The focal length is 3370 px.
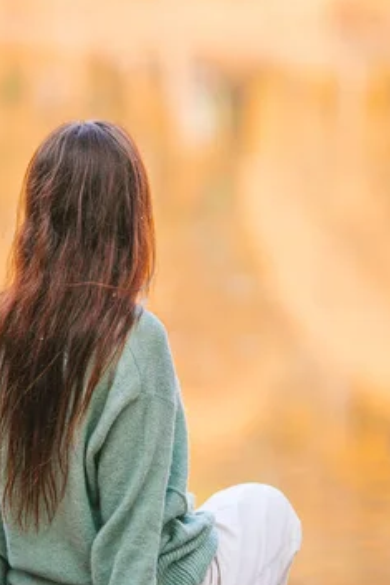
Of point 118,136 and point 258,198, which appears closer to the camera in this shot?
point 118,136

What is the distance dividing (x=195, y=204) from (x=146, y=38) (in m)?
23.4

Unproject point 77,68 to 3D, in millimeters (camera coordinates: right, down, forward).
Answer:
(-1515, -2880, 43318)

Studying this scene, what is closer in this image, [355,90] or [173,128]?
[173,128]

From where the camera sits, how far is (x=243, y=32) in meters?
45.6

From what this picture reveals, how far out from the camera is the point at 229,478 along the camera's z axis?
1208 centimetres

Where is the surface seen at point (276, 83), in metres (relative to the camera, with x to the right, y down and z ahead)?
(1.03, -2.66, 42.89)

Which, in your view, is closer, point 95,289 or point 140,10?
point 95,289

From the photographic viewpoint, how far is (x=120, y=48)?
4792 centimetres

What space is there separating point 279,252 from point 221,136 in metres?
9.82

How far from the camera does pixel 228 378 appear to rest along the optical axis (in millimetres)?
14884

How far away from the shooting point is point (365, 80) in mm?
41526

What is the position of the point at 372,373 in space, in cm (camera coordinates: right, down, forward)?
(82, 38, 1560)

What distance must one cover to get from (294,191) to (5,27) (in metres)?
21.6

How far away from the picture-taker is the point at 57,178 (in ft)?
15.4

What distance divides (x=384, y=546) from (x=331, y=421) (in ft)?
10.9

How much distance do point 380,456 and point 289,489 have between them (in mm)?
1060

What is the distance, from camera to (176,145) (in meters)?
29.9

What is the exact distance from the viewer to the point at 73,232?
4.69m

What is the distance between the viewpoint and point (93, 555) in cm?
464

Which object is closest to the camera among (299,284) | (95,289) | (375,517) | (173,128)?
(95,289)

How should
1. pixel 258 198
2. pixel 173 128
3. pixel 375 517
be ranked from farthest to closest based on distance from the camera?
pixel 173 128 > pixel 258 198 > pixel 375 517

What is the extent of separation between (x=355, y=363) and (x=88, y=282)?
11539 millimetres
